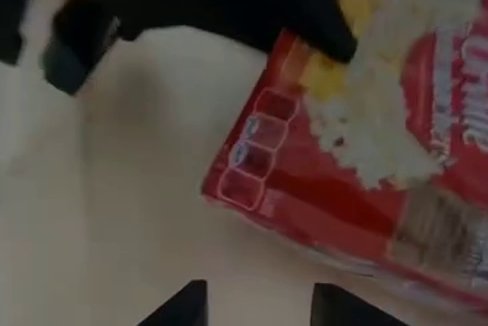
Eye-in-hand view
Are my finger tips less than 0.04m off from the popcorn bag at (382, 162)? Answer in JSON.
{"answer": false}
